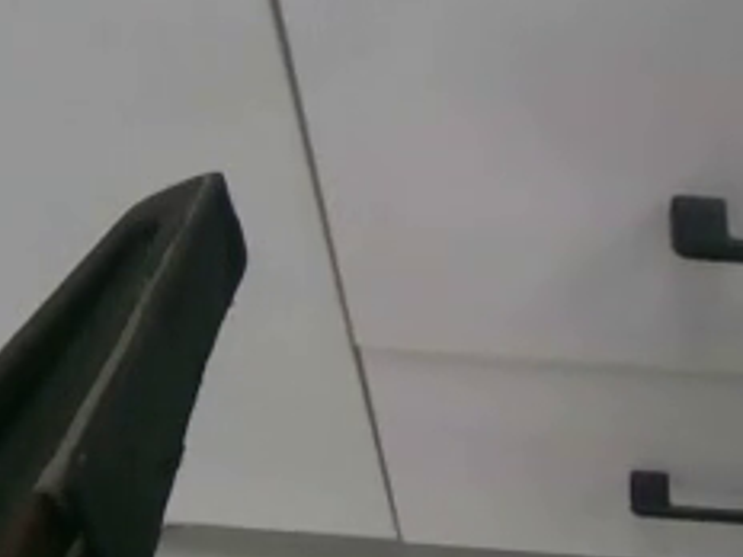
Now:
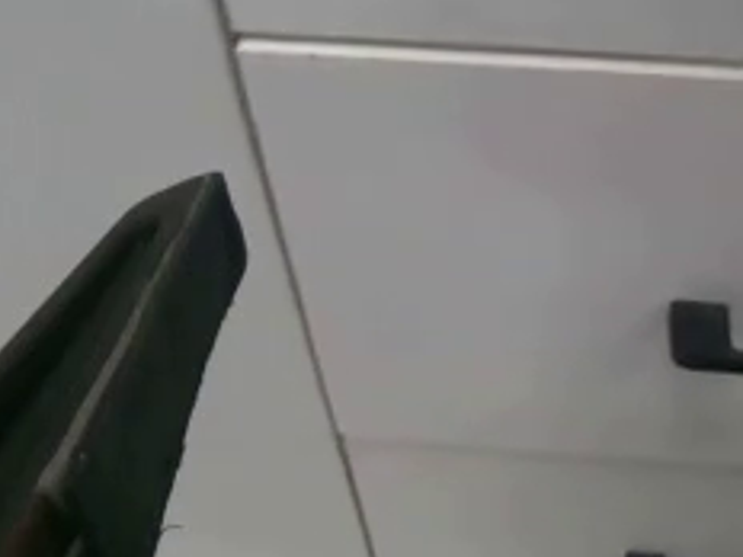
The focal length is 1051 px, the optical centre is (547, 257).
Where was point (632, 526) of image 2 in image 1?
[637, 443]
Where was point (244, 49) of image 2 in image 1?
out of view
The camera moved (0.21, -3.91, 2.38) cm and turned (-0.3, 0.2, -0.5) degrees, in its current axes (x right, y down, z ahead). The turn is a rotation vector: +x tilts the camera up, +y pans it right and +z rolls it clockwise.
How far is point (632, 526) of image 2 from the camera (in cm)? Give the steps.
Match in image 1: (637, 443)
Lens distortion: small
Corrected for the turn = (637, 443) rotated by (0.3, -0.2, 0.5) degrees = (632, 438)
Disparity in y = 438 - 526 = -88 px
Pixels from centre = 438 - 257 = 181 px
Depth = (focal length * move down - pixels from centre * move ahead) / disparity = (1051 * (-3.91) - 181 * 2.38) / (-88) = (-4109.41 - 430.78) / (-88) = -4540.19 / (-88) = 51.6 cm
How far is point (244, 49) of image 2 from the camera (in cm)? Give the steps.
Match in image 1: out of view, so can't triangulate
Estimated depth: about 29.5 cm
